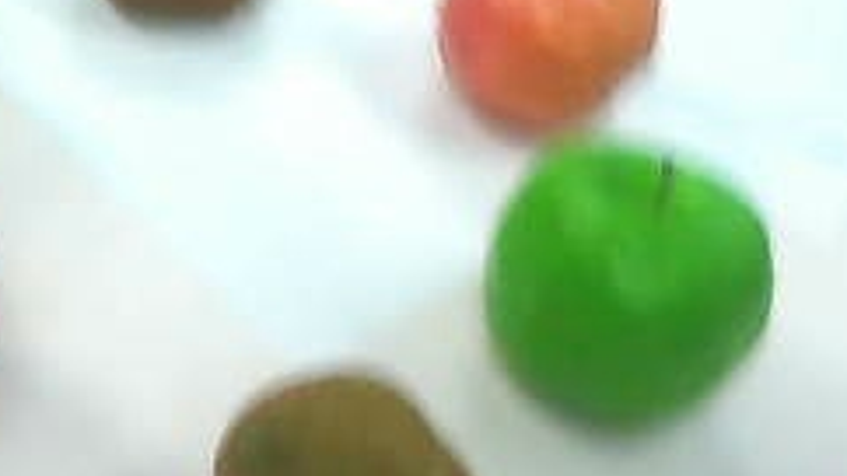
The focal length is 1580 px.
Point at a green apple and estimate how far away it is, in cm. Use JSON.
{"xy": [631, 267], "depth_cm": 40.7}
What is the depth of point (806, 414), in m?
0.474
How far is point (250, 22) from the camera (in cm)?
57.5
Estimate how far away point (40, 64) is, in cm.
52.6
